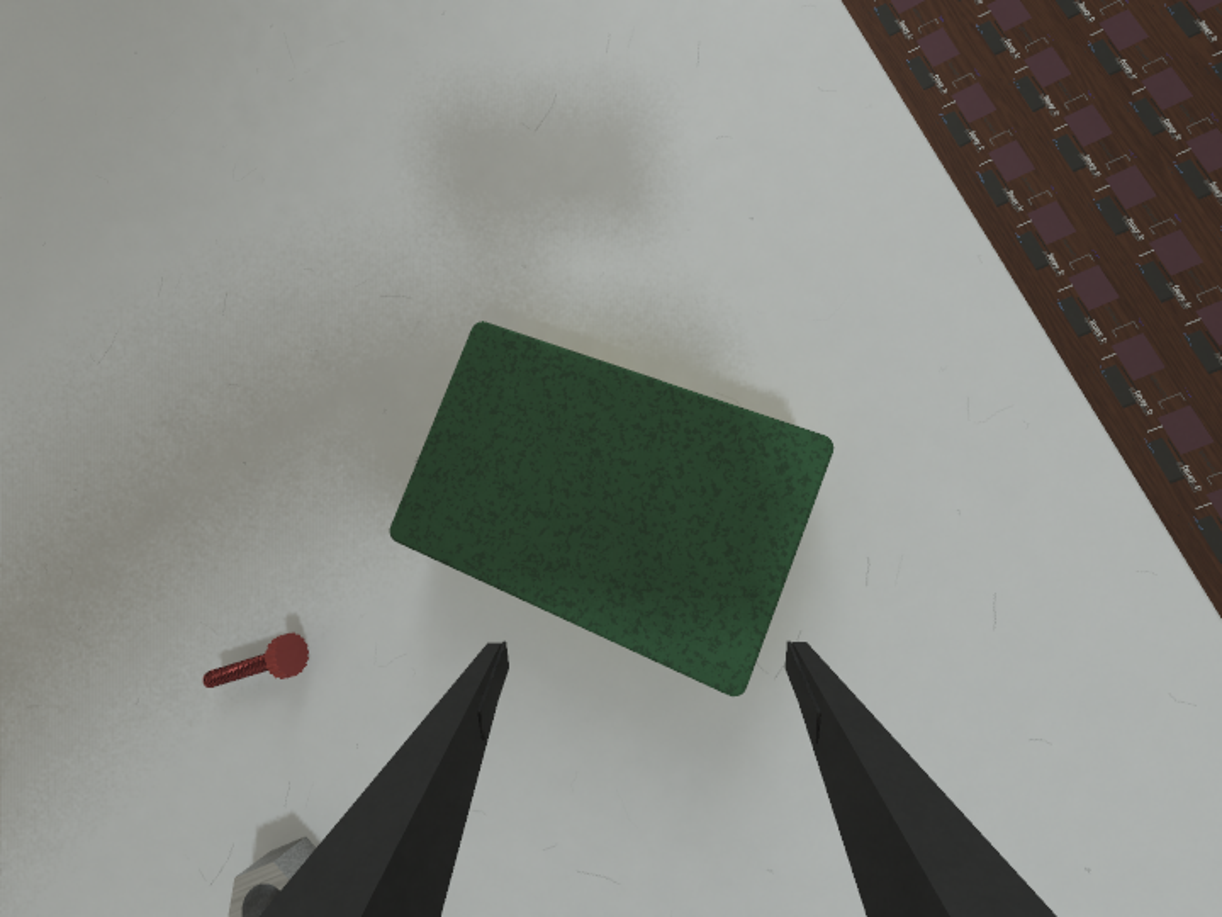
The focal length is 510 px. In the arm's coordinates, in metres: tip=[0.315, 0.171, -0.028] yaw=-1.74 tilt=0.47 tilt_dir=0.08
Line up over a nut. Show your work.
Nut: at (270, 871)
Going straight down, the gripper lands at: (660, 619)
Gap right in the picture ≈ -0.124 m
Gap up in the picture ≈ -0.081 m
Picture right, in the arm's axes = (cos(yaw), sin(yaw)) = (cos(-1.74), sin(-1.74)) = (-0.168, -0.986)
Picture up, in the arm's axes = (-sin(yaw), cos(yaw)) = (0.986, -0.168)
Move = gap right · picture right + gap up · picture up = -0.124 · (-0.168, -0.986) + (-0.081) · (0.986, -0.168) = (-0.059, 0.136) m
Goal = tip + move = (0.315, 0.171) + (-0.059, 0.136) = (0.256, 0.307) m
Distance to move = √((-0.059)² + 0.136²) = 0.148 m
Lined up before moving (within 0.02 m)? 0.148 ≥ 0.02, so no
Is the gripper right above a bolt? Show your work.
Bolt: at (275, 659)
Going straight down, the gripper lands at: (660, 619)
Gap right in the picture ≈ -0.127 m
Gap up in the picture ≈ -0.018 m
Picture right, in the arm's axes = (cos(yaw), sin(yaw)) = (cos(-1.74), sin(-1.74)) = (-0.168, -0.986)
Picture up, in the arm's axes = (-sin(yaw), cos(yaw)) = (0.986, -0.168)
Move = gap right · picture right + gap up · picture up = -0.127 · (-0.168, -0.986) + (-0.018) · (0.986, -0.168) = (0.004, 0.128) m
Goal = tip + move = (0.315, 0.171) + (0.004, 0.128) = (0.319, 0.299) m
Distance to move = √(0.004² + 0.128²) = 0.128 m
Lined up (within 0.02 m)? 0.128 ≥ 0.02, so no
